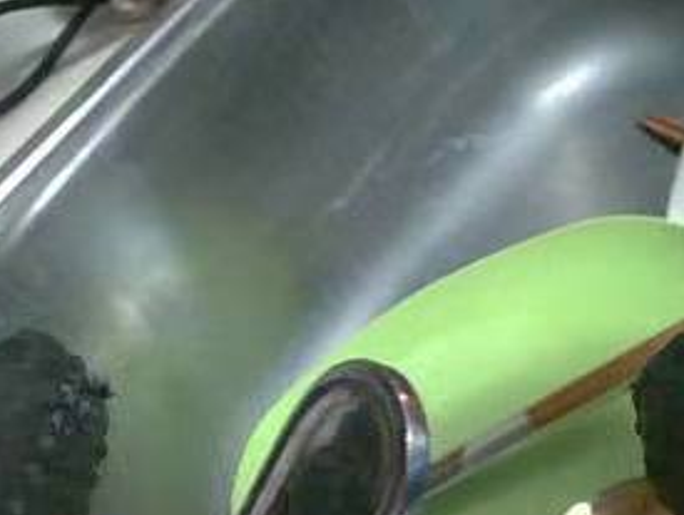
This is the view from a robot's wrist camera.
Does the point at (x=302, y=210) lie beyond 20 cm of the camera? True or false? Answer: True.
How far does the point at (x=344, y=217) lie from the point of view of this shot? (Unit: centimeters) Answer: 49.1 cm.
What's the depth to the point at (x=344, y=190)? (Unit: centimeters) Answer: 49.1 cm.
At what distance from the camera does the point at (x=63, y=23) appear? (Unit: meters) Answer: 0.490 m.
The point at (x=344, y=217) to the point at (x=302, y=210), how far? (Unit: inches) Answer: 1.0 in.
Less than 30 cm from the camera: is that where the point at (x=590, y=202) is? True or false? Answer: False.
